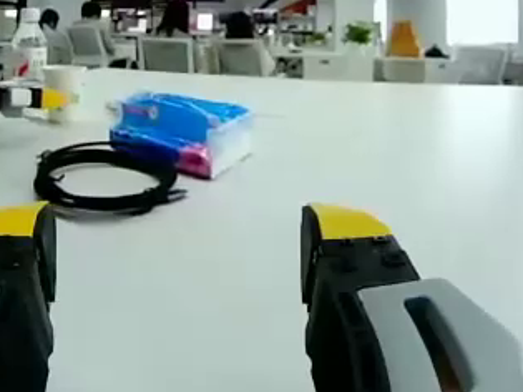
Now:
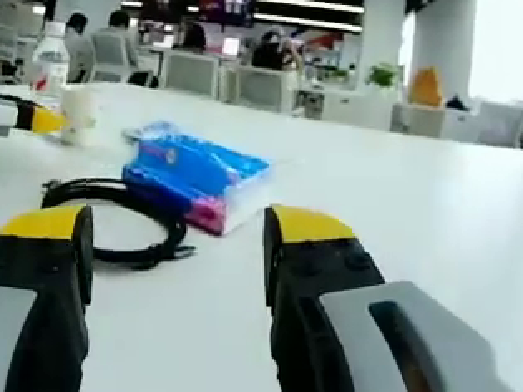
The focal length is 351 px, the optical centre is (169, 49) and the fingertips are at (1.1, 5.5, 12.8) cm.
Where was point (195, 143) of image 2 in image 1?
[175, 99]
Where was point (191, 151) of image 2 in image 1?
[172, 105]
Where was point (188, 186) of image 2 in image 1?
[173, 137]
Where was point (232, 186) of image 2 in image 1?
[213, 129]
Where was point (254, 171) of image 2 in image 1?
[234, 116]
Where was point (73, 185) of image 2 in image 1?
[65, 151]
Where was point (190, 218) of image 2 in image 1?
[179, 167]
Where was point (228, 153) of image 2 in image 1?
[207, 103]
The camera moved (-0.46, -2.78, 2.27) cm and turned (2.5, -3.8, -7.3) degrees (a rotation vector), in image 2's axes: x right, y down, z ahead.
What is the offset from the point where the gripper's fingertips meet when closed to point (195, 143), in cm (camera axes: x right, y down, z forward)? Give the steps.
Same point in image 1: (175, 99)
Lens distortion: too large to triangulate
Estimated depth ≈ 38.1 cm
Right of the camera ≈ 2.9 cm
Down from the camera ≈ 10.5 cm
Offset = (right, down, depth) - fingertips = (2.9, 10.5, 38.1) - (1.1, 5.5, 12.8) = (1.8, 5.0, 25.3) cm
Would the fingertips close on that exact spot? no
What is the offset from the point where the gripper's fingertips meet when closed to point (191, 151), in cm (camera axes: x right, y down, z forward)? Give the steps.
Same point in image 1: (172, 105)
Lens distortion: too large to triangulate
Estimated depth ≈ 36.1 cm
Right of the camera ≈ 2.4 cm
Down from the camera ≈ 10.8 cm
Offset = (right, down, depth) - fingertips = (2.4, 10.8, 36.1) - (1.1, 5.5, 12.8) = (1.3, 5.3, 23.3) cm
Would the fingertips close on that exact spot? no
